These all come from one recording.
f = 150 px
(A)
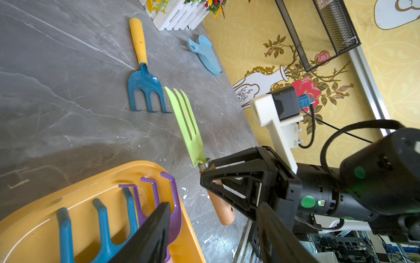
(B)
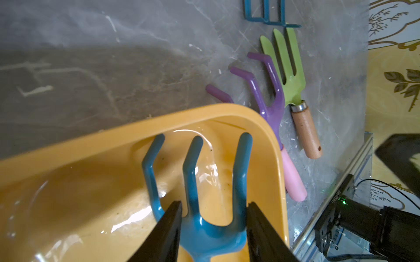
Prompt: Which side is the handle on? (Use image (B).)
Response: right

